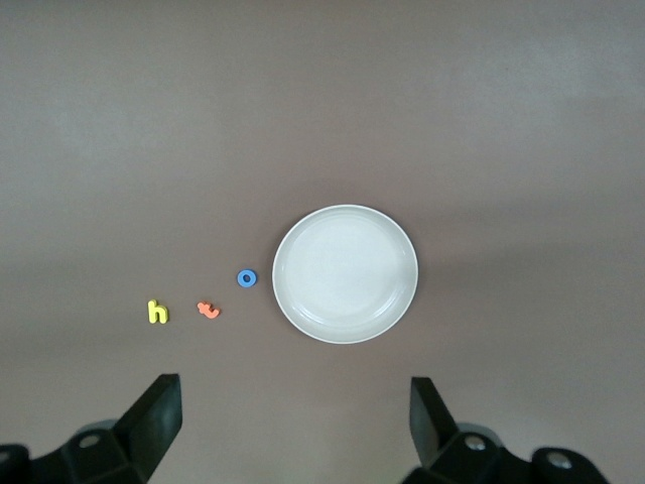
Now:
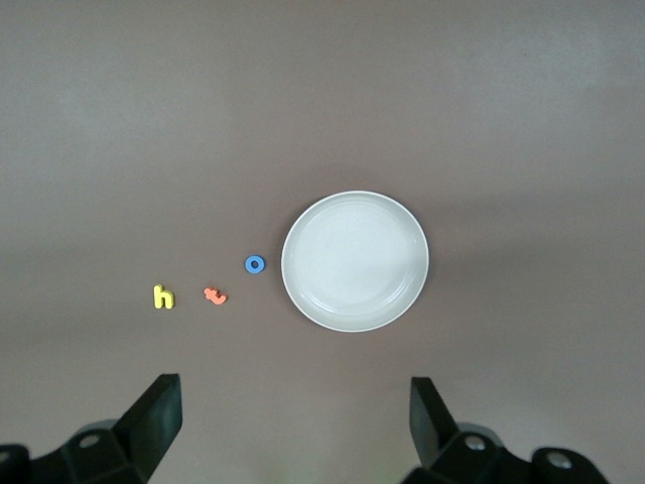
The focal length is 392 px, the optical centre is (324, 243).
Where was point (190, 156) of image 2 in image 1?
[182, 174]
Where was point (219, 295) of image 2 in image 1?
[212, 310]
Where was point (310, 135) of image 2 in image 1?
[299, 151]
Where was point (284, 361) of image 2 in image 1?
[278, 373]
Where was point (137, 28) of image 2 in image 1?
[129, 52]
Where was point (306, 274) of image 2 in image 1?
[298, 287]
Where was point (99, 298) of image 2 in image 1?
[94, 314]
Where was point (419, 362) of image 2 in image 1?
[414, 371]
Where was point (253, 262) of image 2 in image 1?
[245, 276]
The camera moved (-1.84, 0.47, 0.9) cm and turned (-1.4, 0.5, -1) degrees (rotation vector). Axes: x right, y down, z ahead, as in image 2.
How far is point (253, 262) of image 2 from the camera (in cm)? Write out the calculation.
Same point in image 1: (245, 276)
Lens distortion: small
With the camera's turn undone = (245, 276) rotated by (1.4, -0.5, 1) degrees = (241, 265)
Parallax in x = 241 − 253 = -12 px
Pixels from centre = 241 − 324 = -83 px
Depth = (focal length × move right − pixels from centre × move ahead) / parallax = (392 × (-1.84) − (-83) × 0.9) / (-12) = (-721.28 − (-74.7)) / (-12) = -646.58 / (-12) = 53.9 cm
